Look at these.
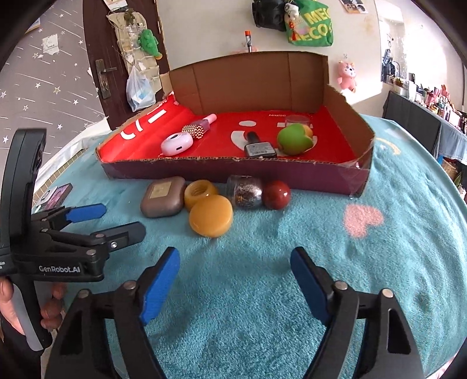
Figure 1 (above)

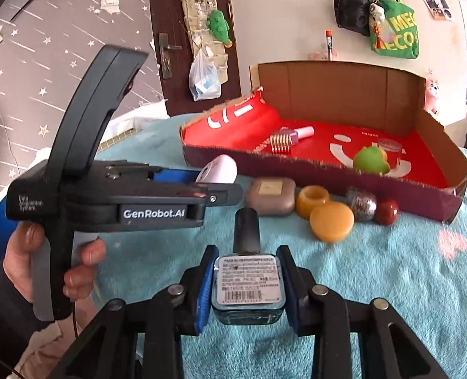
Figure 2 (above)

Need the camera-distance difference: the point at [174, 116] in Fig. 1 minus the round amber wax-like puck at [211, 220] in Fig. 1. About 218 millimeters.
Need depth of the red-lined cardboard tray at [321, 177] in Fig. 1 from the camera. About 146 millimeters.
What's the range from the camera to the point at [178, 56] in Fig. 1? About 1069 millimeters.
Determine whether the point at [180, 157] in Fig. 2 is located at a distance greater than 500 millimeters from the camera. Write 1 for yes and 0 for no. 0
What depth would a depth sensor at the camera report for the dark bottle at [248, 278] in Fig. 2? About 92 millimeters.
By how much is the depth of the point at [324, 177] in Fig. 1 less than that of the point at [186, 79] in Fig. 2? 892 millimeters.
